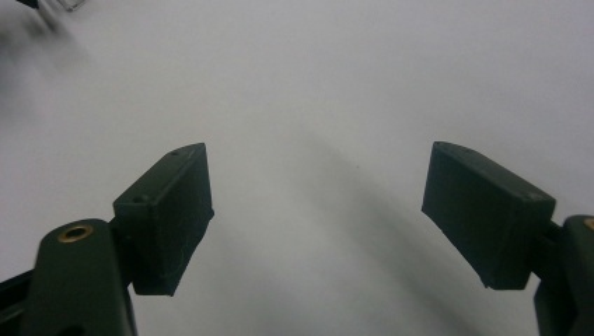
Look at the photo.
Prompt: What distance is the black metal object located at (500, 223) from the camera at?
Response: The black metal object located at (500, 223) sits about 8.4 cm away.

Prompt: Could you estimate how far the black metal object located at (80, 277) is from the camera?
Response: Approximately 6.6 cm.

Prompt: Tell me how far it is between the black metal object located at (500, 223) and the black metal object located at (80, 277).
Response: Approximately 10.6 cm.

